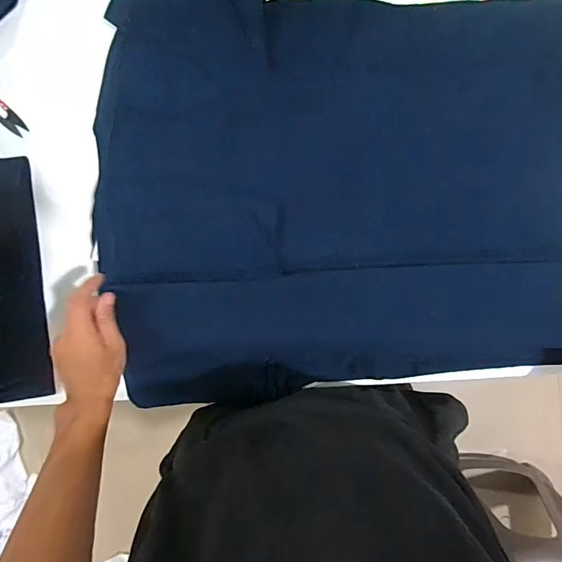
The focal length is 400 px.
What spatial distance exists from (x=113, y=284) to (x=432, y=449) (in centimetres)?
43.9

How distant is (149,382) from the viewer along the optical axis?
564 millimetres

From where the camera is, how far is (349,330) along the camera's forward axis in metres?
0.557

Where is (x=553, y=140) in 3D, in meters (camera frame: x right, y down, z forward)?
(0.376, -0.194, 0.511)

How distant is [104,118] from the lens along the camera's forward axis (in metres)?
0.572

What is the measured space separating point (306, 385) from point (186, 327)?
18.4 centimetres

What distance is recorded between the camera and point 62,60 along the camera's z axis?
2.049 feet

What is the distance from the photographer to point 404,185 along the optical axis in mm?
564

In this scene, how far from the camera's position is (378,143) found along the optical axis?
560 mm

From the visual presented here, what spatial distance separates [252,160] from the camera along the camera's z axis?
54.7 cm

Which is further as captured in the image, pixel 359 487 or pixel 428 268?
pixel 428 268

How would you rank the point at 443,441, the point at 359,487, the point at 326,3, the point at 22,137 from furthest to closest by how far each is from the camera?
the point at 22,137 > the point at 326,3 > the point at 443,441 > the point at 359,487

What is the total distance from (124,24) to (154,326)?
415 millimetres

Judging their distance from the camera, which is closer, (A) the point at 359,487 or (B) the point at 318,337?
(A) the point at 359,487

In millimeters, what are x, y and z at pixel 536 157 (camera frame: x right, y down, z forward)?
(356, -172, 518)

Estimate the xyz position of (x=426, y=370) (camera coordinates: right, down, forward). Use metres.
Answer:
(0.205, 0.124, 0.544)

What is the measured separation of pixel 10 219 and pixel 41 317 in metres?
0.141

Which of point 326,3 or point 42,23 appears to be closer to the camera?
point 326,3

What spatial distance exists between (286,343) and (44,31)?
1.933 feet

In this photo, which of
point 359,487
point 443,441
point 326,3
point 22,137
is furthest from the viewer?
point 22,137

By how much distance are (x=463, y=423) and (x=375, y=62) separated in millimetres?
519

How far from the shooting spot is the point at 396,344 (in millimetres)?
554

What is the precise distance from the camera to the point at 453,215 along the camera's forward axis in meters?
0.555
